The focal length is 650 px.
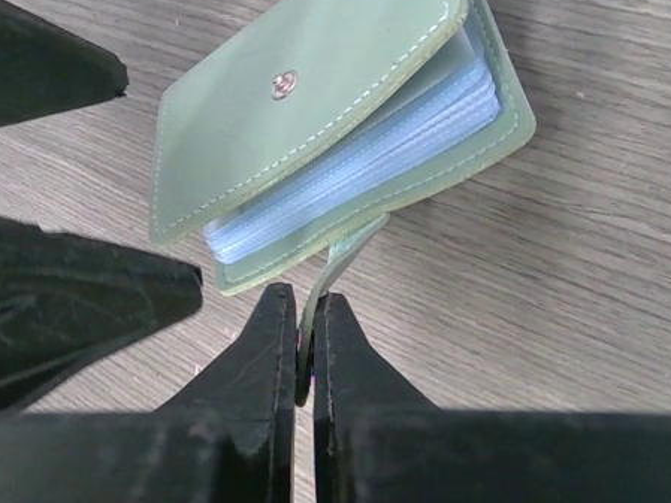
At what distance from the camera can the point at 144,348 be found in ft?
0.84

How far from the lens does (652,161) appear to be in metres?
0.17

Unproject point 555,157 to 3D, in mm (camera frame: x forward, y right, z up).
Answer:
(176, 60, 26)

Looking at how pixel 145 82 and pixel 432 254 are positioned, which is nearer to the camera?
pixel 432 254

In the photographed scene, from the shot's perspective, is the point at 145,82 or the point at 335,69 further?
the point at 145,82

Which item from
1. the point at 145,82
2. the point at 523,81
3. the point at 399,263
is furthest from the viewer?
the point at 145,82

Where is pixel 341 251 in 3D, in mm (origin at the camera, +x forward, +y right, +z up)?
(178, 2, 0)

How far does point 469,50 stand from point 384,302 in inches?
3.42

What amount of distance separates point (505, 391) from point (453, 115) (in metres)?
0.09

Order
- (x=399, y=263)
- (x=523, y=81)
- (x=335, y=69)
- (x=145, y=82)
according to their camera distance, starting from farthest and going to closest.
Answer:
1. (x=145, y=82)
2. (x=399, y=263)
3. (x=523, y=81)
4. (x=335, y=69)

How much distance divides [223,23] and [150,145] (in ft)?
0.18

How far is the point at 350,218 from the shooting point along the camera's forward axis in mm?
169

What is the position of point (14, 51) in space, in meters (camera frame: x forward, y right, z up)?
(0.180, -0.092, 0.057)

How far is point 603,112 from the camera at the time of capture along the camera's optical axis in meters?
0.17

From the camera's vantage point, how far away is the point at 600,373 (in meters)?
0.18

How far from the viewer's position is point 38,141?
27.0cm

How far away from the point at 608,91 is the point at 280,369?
0.403 feet

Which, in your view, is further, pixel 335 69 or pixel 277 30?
pixel 277 30

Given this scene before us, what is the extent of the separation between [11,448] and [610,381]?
172 mm

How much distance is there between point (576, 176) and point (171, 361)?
0.530 ft

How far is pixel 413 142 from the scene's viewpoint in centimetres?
15.7

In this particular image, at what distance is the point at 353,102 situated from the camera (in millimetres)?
145

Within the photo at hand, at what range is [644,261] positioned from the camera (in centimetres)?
16.9
